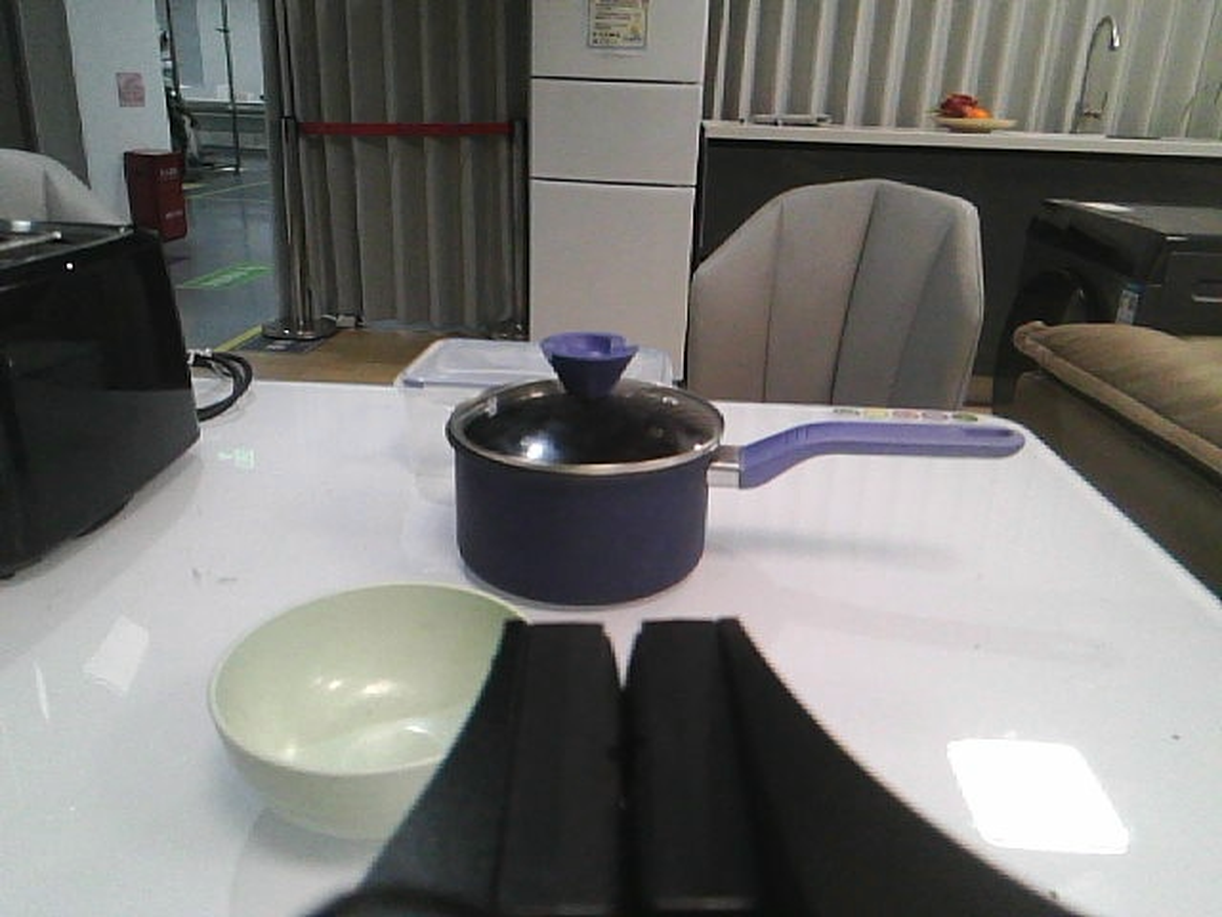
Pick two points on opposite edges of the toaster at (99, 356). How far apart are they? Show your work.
Real size: about 20.3 cm
Edge pixels: (99, 226), (99, 524)
Apparent size = 524 - 226 = 298 px
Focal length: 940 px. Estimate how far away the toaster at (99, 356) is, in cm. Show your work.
Distance from the camera = focal length * real size / apparent size = 940 * 20.3 / 298 = 64.0 cm
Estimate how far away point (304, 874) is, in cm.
36.2
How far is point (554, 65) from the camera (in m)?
3.168
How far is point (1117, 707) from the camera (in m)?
0.481
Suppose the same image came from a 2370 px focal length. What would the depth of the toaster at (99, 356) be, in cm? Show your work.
Distance from the camera = focal length * real size / apparent size = 2370 * 20.3 / 298 = 161.4 cm
